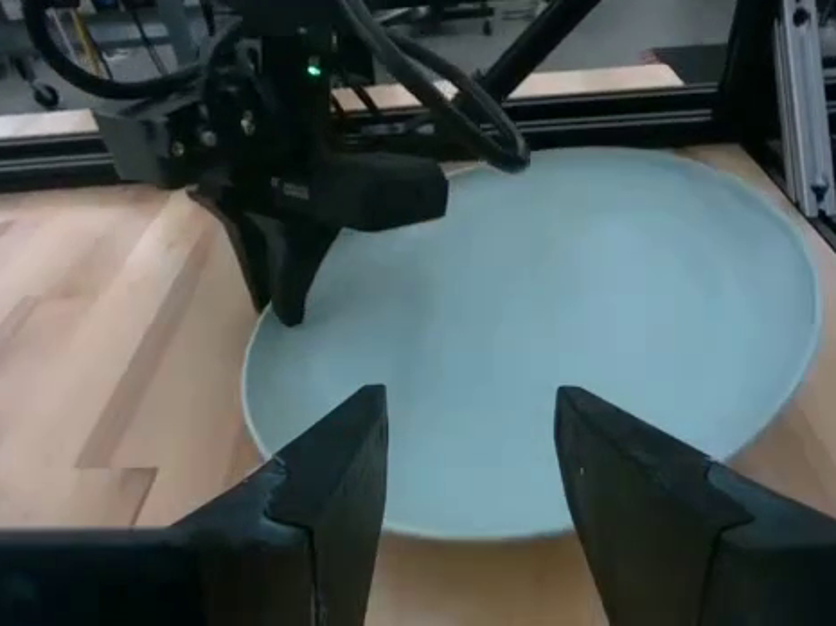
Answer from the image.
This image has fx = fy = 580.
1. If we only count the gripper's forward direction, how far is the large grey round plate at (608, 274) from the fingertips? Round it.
22 centimeters forward.
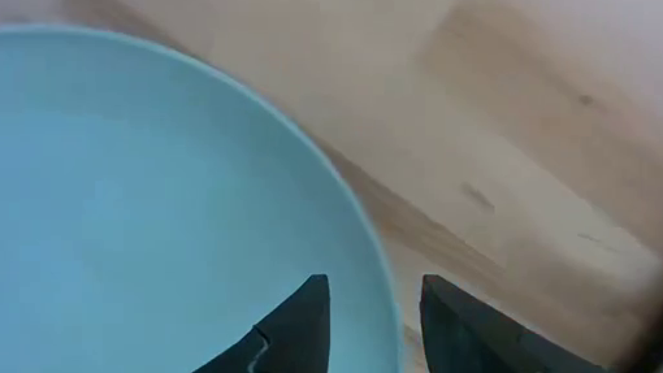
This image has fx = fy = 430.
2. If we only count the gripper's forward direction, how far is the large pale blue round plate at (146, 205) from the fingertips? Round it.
7 centimeters forward.
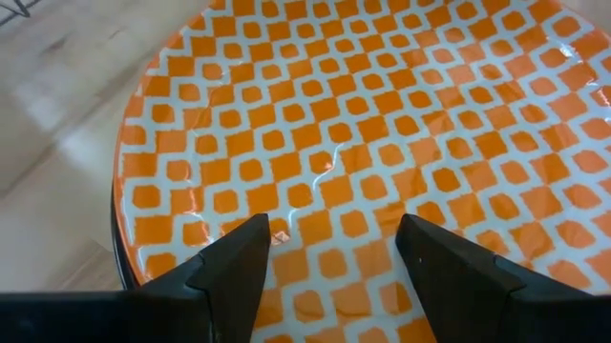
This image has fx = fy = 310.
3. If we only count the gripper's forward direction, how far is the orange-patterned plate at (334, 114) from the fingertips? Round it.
4 centimeters forward.
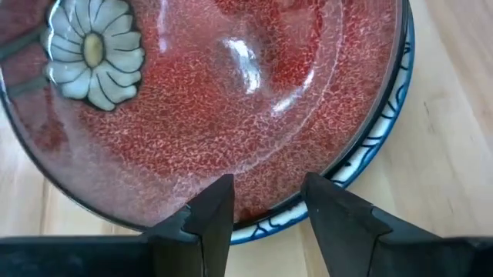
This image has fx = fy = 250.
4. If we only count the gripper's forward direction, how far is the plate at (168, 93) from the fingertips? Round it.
5 centimeters forward.
